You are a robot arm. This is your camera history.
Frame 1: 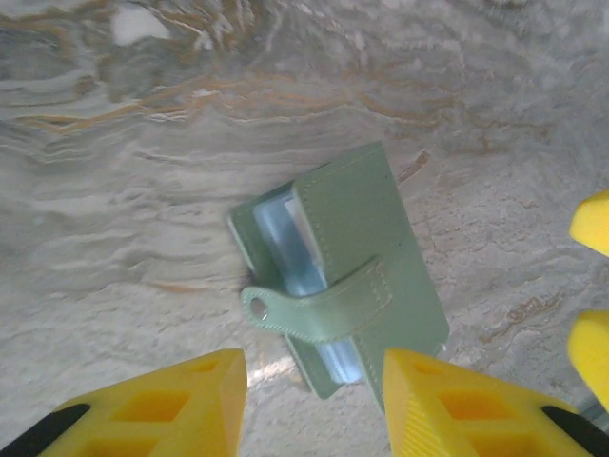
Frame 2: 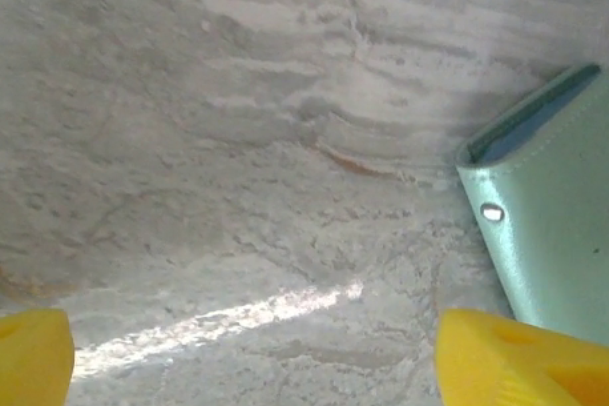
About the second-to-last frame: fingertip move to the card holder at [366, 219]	right 2 centimeters, up 1 centimeter and forward 7 centimeters
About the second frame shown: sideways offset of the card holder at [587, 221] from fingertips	right 10 centimeters
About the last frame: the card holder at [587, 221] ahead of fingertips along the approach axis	7 centimeters
